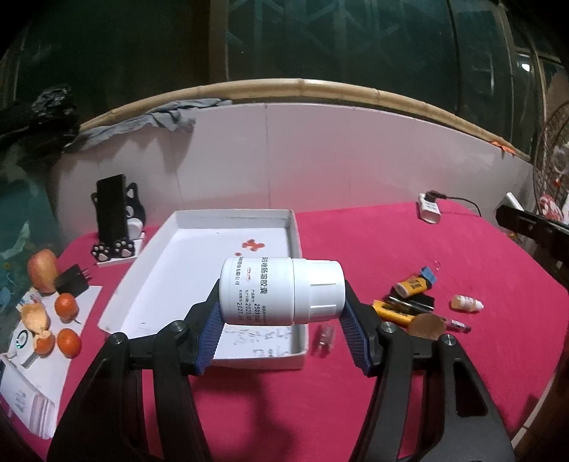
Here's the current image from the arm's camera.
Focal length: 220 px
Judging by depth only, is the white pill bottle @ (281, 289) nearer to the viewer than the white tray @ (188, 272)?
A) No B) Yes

B

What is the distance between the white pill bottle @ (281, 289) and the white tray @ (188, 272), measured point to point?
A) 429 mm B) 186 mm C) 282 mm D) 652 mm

C

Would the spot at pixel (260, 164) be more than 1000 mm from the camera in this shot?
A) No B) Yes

A

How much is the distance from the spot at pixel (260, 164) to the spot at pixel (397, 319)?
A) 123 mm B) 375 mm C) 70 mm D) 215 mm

B

